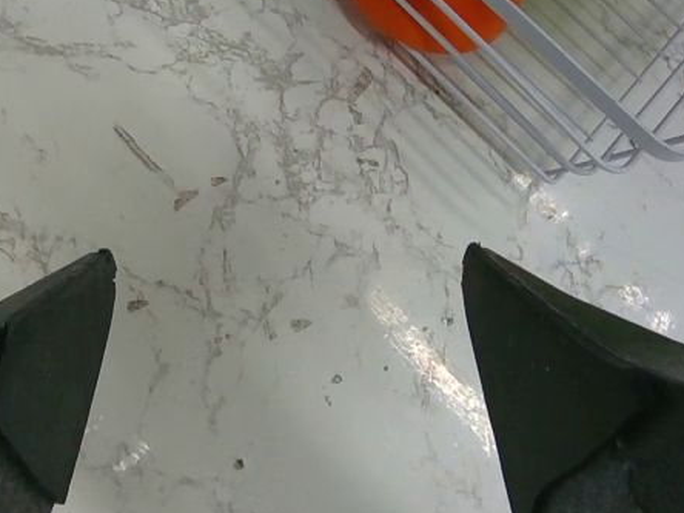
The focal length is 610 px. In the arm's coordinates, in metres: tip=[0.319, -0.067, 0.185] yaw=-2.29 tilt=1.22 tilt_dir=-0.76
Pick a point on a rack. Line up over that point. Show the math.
Rack: at (609, 71)
Going straight down, the gripper lands at: (253, 336)
Offset right in the picture ≈ 0.234 m
Offset up in the picture ≈ 0.174 m
Picture right, in the arm's axes = (cos(yaw), sin(yaw)) = (cos(-2.29), sin(-2.29)) = (-0.659, -0.752)
Picture up, in the arm's axes = (-sin(yaw), cos(yaw)) = (0.752, -0.659)
Move = offset right · picture right + offset up · picture up = 0.234 · (-0.659, -0.752) + 0.174 · (0.752, -0.659) = (-0.023, -0.291) m
New position = tip + move = (0.319, -0.067) + (-0.023, -0.291) = (0.296, -0.358) m
Distance to move = √((-0.023)² + (-0.291)²) = 0.292 m
Already lined up (within 0.02 m)? 0.292 ≥ 0.02, so no
